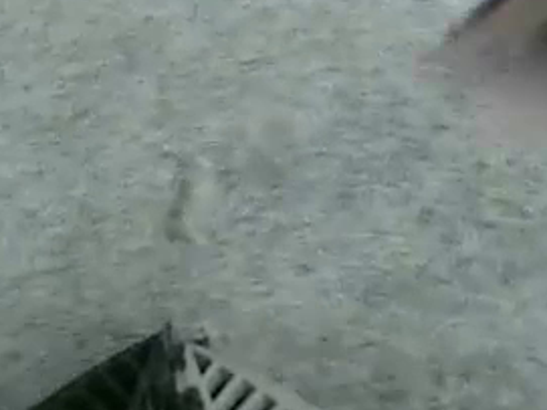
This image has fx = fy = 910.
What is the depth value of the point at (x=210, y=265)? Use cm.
27.3 centimetres
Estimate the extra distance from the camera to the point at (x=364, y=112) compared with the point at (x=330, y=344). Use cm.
7.6 centimetres
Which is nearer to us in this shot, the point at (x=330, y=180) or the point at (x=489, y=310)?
The point at (x=489, y=310)
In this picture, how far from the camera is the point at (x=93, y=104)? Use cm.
34.1 centimetres
